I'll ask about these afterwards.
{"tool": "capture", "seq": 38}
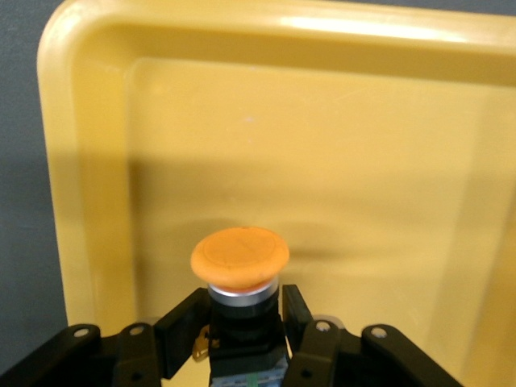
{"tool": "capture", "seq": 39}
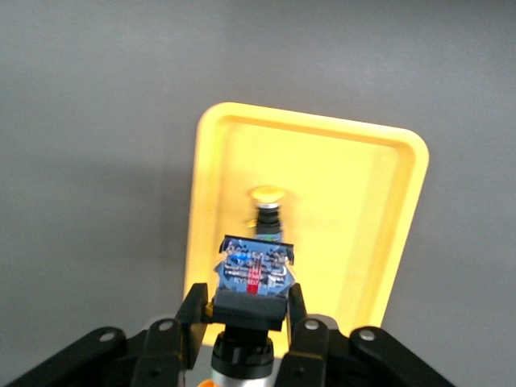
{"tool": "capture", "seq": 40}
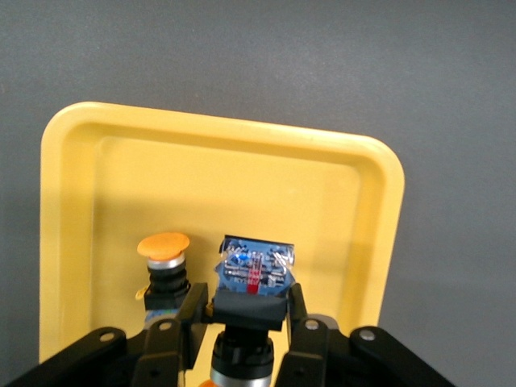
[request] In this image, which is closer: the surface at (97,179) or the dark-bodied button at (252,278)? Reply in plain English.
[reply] Going with the dark-bodied button at (252,278).
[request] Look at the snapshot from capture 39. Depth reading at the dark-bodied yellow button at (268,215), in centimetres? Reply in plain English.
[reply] Its depth is about 37.8 cm.
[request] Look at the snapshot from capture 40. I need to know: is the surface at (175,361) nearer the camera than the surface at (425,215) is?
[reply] yes
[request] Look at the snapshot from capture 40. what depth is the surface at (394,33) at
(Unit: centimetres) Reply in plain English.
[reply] It's roughly 24.1 cm from the lens.
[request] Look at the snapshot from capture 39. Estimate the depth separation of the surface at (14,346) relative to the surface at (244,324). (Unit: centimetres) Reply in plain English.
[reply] Close to 36.7 cm.
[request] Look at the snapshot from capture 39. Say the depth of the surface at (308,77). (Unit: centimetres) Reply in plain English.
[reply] 36.4 cm or so.
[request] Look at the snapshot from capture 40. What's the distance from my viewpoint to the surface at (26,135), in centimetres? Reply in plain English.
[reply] The surface at (26,135) sits about 24.7 cm away.
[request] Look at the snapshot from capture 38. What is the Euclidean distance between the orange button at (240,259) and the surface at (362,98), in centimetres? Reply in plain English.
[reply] Best guess: 10.3 cm.
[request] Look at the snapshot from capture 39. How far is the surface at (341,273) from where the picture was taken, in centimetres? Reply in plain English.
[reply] 42.6 cm or so.
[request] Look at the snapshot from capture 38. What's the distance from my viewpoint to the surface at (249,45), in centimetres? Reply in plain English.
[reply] Its depth is about 13.8 cm.
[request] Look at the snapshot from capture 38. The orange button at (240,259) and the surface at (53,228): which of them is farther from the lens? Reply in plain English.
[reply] I'd go with the surface at (53,228).
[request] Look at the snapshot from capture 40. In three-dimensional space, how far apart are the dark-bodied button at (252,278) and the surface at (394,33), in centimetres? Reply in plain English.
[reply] roughly 21.9 cm
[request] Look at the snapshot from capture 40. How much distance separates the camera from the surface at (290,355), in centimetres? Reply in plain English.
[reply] Depth: 9.2 cm.
